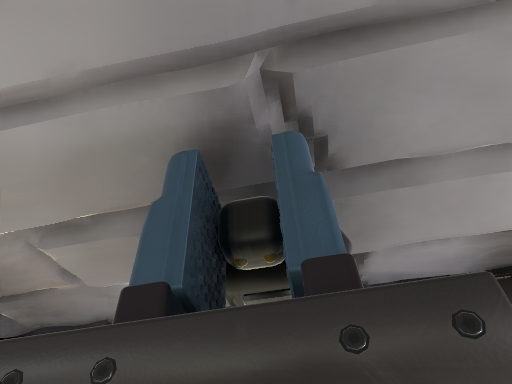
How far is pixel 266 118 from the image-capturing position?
130mm

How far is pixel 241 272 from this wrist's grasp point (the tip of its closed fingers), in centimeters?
3.3

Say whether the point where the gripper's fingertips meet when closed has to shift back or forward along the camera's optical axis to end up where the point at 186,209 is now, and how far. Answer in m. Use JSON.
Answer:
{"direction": "back", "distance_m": 0.032}

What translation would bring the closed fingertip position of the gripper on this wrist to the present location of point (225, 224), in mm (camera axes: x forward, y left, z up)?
(-13, 6, -14)

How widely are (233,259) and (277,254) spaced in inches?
0.57

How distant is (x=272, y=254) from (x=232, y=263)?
0.049ft

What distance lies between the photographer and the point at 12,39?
98 millimetres

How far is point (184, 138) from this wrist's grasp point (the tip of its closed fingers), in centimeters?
2.7

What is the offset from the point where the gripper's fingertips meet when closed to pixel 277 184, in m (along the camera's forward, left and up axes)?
(-0.031, -0.009, -0.001)

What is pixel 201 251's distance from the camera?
10.0 centimetres

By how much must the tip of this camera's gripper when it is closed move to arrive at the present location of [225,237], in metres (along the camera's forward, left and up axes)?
(-0.015, 0.006, -0.018)

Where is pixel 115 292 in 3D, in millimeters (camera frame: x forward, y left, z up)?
(242, 93, -66)

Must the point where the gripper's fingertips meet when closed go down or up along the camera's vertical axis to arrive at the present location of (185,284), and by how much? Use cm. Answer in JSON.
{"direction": "down", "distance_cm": 2.4}

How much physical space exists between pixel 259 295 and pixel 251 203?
0.039m

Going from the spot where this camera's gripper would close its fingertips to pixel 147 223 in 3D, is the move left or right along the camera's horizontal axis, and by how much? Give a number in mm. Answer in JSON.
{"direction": "left", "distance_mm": 26}

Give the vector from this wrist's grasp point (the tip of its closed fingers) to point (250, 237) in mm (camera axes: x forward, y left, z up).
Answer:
(-17, -2, -17)

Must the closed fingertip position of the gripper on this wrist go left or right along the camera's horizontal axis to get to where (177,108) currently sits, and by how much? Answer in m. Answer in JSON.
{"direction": "left", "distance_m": 0.022}

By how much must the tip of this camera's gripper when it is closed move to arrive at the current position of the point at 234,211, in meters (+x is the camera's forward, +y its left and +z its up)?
(-0.012, 0.004, -0.010)

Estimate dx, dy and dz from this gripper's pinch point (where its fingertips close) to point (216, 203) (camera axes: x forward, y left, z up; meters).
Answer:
(-0.002, 0.010, -0.007)

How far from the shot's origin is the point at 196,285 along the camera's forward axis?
92 mm
